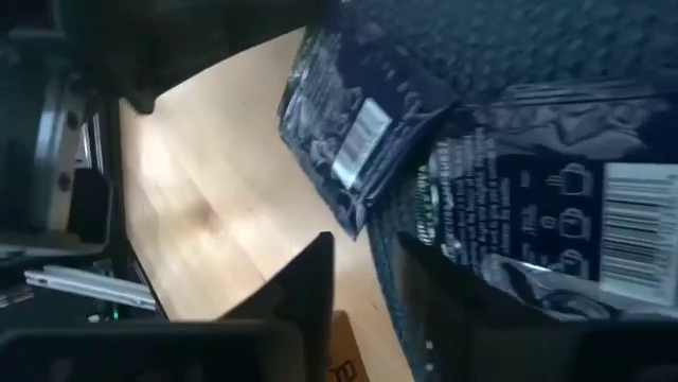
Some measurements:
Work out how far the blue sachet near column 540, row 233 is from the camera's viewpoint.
about 90 mm
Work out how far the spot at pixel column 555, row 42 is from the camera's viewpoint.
about 81 mm
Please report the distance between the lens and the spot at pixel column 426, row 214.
about 114 mm
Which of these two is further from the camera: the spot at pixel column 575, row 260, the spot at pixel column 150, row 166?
the spot at pixel column 150, row 166
